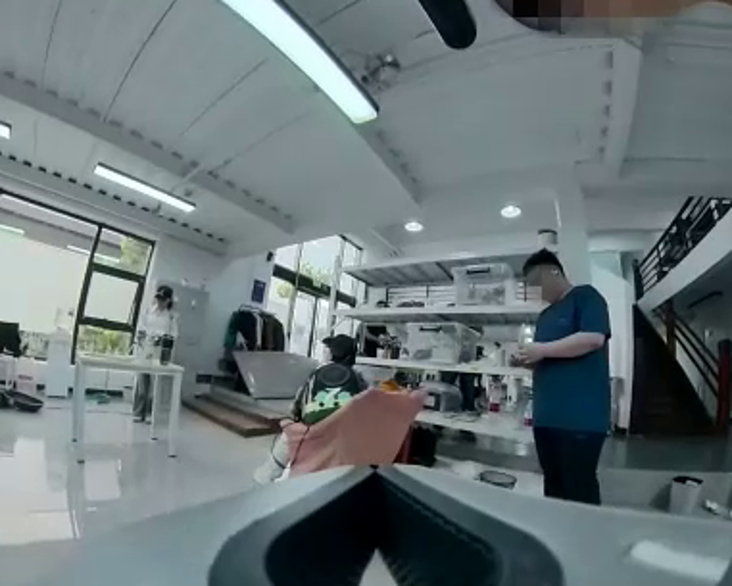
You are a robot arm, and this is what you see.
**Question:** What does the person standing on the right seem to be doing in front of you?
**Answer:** They seem to be standing by the shelves, handling something small in their hands.

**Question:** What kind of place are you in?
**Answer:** A bright, white-walled workshop or studio

**Question:** Looking at this photo, what's the depth of the point at (231, 475)?
**Answer:** 183 cm

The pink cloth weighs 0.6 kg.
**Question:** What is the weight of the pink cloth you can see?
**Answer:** 0.6 kg

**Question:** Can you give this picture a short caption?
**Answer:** People in a bright workshop

**Question:** How far is the point at (152, 266) from where the picture was taken?
**Answer:** 412 cm

**Question:** Could you estimate how far the point at (191, 198) is from the camera?
**Answer:** 361 cm

**Question:** How far away does the blue shirt near (573, 375) sit from the point where this was shot?
**Answer:** 115 cm

